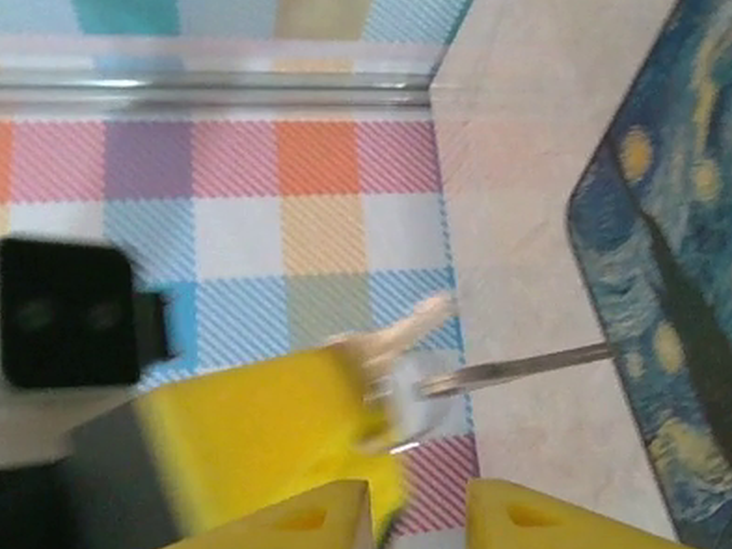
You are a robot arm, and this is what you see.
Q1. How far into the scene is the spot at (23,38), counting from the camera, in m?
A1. 0.690 meters from the camera.

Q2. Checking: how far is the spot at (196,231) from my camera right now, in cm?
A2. 75.5 centimeters.

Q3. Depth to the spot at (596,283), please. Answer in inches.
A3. 10.4 inches or so.

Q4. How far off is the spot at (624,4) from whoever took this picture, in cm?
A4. That's 38.6 centimeters.

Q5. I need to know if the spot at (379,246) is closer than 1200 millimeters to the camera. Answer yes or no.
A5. Yes

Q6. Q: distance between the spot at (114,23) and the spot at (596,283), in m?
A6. About 0.570 meters, straight-line.

